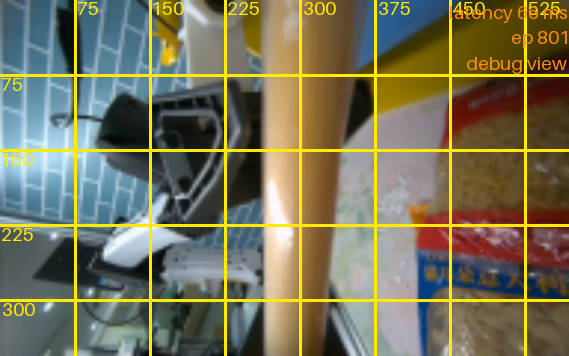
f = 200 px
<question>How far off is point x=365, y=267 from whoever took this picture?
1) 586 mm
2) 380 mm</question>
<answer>2</answer>
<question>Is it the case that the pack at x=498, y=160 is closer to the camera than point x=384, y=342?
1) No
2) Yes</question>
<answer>2</answer>
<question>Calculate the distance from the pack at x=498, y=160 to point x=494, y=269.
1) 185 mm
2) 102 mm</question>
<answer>2</answer>
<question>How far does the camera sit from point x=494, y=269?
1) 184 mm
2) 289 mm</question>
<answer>1</answer>
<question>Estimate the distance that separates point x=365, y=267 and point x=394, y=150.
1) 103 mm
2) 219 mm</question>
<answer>2</answer>
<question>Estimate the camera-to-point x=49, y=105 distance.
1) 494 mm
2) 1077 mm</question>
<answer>1</answer>
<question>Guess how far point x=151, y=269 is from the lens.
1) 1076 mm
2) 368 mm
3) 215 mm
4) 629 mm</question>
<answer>2</answer>
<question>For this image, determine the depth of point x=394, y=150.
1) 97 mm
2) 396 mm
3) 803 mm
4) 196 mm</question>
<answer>2</answer>
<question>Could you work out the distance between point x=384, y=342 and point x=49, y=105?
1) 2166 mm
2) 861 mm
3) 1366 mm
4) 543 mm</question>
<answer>2</answer>
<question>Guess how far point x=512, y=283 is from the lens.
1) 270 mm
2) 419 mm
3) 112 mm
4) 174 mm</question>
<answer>4</answer>
